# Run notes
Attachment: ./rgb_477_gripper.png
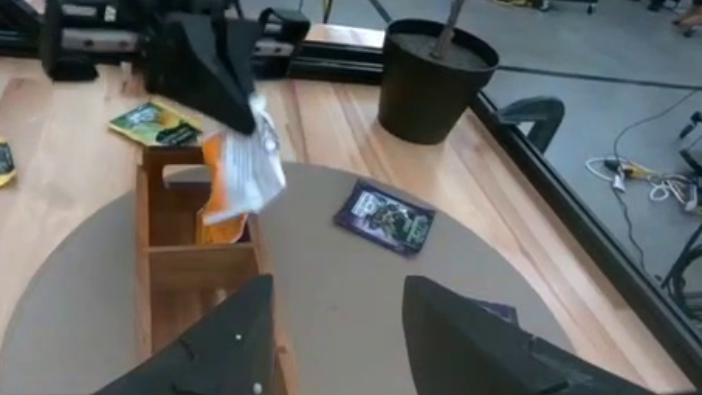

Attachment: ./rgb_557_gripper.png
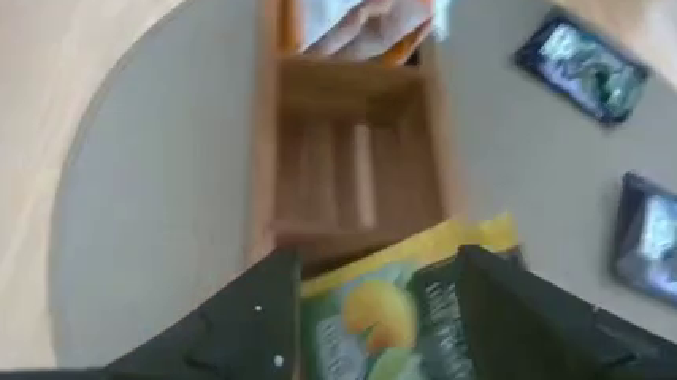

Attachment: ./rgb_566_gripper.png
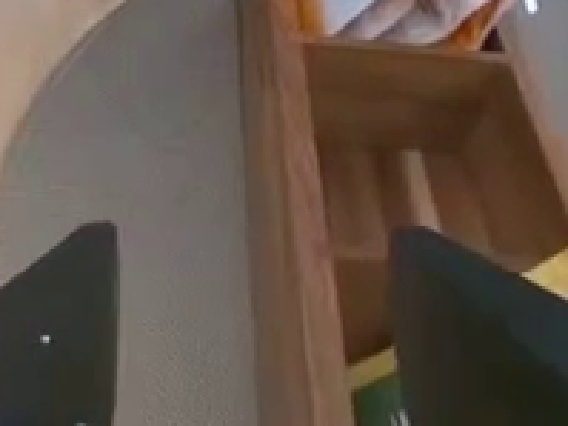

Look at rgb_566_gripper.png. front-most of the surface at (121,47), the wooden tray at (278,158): The wooden tray at (278,158).
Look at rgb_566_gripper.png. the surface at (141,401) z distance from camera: 23.6cm.
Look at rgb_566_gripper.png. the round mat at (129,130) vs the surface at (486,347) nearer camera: The surface at (486,347).
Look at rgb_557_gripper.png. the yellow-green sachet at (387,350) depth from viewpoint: 16.9cm.
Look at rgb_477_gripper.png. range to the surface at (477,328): 8.1cm.
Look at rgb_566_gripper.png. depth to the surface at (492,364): 8.6cm.
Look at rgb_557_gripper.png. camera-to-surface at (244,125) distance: 24.5cm.
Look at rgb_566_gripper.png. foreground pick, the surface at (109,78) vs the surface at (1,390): The surface at (1,390).
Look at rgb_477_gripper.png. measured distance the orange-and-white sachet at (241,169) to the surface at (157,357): 23.3cm.
